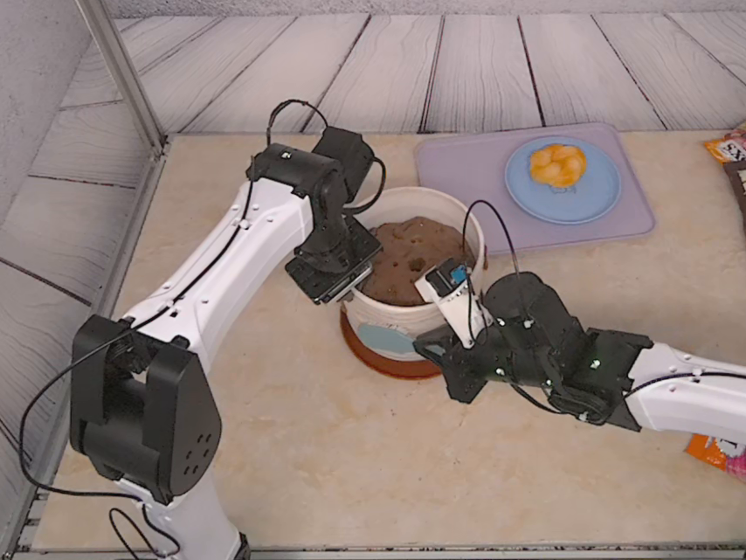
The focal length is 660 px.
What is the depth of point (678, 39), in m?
1.114
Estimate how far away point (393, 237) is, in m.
0.949
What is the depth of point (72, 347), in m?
0.467
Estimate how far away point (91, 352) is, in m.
0.462
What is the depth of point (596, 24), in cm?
109.3
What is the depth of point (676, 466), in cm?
84.8
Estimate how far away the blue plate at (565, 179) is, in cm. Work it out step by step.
Real size ≈ 19.9 cm
Edges: (507, 179), (623, 179)
Size in the image = 623 − 507 = 116 px
Distance from the camera = focal length × real size / size in the image = 660 × 19.9 / 116 = 113.2 cm
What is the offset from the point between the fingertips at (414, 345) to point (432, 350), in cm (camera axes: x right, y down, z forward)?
2.2, 0.4, -1.1
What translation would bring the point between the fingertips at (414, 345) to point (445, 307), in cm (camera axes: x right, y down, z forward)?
3.6, -6.1, -8.2
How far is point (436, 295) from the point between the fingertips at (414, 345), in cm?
11.3
